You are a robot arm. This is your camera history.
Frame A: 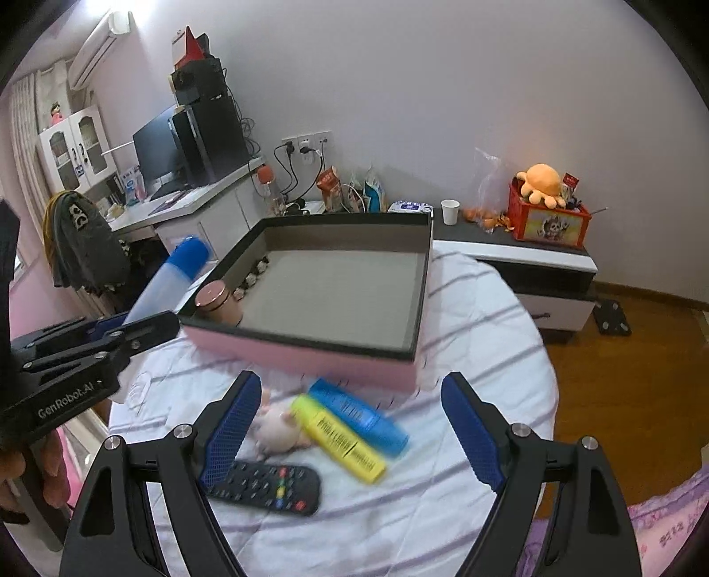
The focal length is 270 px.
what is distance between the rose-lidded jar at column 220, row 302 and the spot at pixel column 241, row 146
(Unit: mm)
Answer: 1086 millimeters
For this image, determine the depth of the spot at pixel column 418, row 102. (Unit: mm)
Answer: 828 millimeters
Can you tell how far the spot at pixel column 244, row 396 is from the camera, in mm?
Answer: 94 millimeters
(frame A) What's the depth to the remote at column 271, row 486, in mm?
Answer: 178 millimeters
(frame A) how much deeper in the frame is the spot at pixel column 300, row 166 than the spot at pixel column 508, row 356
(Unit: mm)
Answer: 914 millimeters
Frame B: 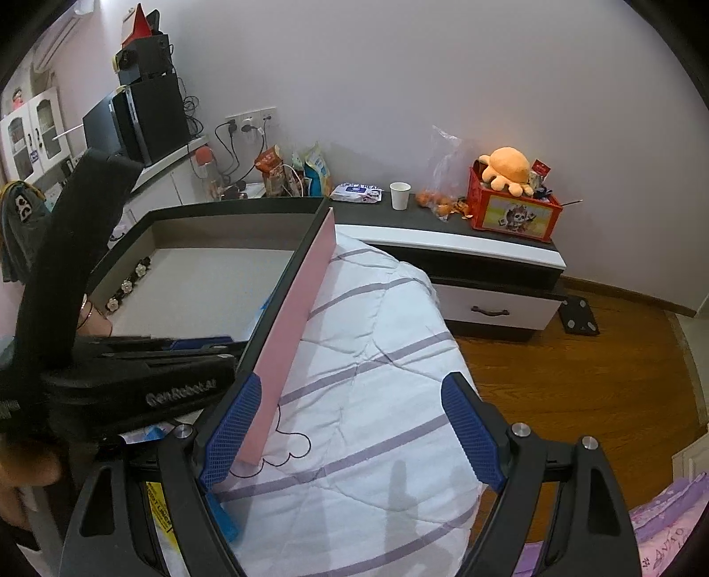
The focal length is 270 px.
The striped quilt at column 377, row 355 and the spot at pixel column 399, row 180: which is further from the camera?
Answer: the spot at pixel column 399, row 180
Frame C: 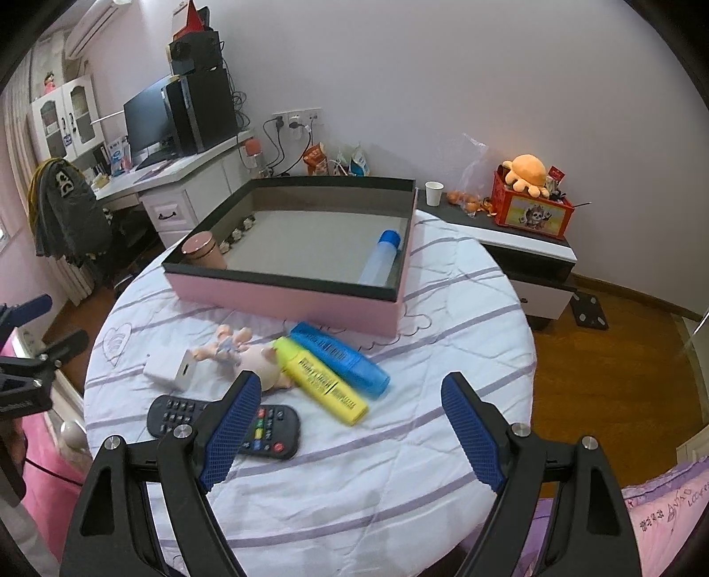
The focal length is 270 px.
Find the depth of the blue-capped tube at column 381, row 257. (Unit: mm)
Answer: 289 millimeters
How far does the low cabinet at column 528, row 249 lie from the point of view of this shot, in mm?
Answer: 825 millimeters
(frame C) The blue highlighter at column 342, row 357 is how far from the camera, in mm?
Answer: 223 millimeters
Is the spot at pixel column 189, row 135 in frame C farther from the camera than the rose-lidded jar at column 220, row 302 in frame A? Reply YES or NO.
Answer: YES
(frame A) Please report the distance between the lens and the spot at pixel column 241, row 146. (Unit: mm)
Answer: 1038 millimeters
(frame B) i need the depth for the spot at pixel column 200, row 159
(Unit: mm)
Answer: 864 millimeters
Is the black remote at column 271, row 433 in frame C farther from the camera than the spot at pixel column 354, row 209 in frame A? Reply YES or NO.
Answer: NO
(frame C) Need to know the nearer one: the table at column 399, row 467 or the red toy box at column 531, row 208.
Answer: the table
